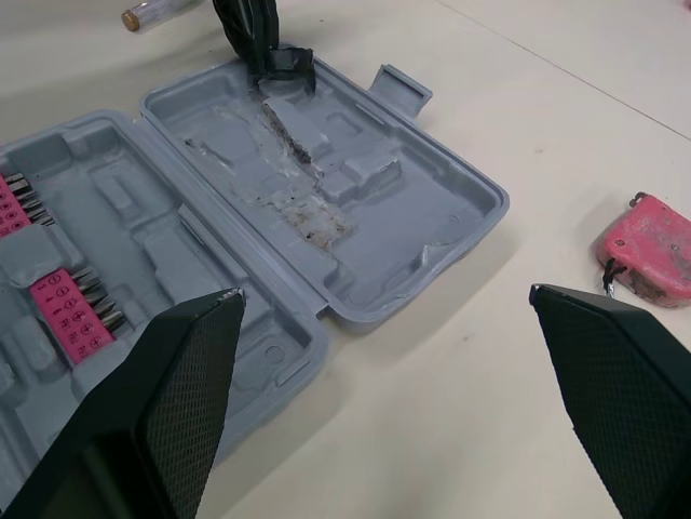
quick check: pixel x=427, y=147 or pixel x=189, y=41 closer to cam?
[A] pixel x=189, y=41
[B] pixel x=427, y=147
[B] pixel x=427, y=147
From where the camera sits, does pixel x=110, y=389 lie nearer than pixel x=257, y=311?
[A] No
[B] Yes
[B] Yes
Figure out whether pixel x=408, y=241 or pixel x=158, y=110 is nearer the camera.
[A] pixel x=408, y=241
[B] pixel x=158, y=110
[A] pixel x=408, y=241
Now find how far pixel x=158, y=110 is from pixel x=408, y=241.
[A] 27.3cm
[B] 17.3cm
[B] 17.3cm
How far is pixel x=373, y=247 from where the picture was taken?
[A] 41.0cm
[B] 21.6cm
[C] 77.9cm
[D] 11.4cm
[B] 21.6cm
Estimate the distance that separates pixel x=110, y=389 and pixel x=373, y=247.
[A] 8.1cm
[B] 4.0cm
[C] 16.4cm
[C] 16.4cm
